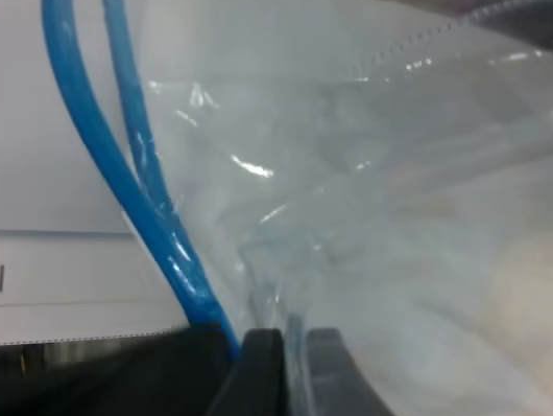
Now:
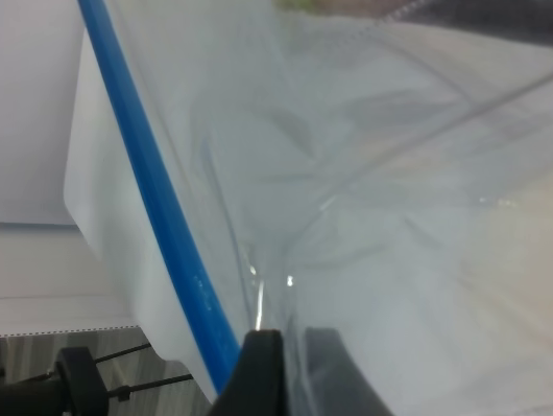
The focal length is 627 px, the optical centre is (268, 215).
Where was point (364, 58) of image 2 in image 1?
[448, 65]
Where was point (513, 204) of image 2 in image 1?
out of view
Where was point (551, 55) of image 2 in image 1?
out of view
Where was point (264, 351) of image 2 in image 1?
on the gripper
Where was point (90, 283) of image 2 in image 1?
[143, 289]
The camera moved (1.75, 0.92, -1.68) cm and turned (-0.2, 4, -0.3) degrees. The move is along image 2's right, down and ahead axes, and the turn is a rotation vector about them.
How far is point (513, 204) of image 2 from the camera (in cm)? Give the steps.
In image 1: out of view, so can't triangulate
Depth ≈ 28.3 cm
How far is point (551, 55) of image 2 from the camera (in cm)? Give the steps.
In image 1: out of view, so can't triangulate
Depth ≈ 27.1 cm
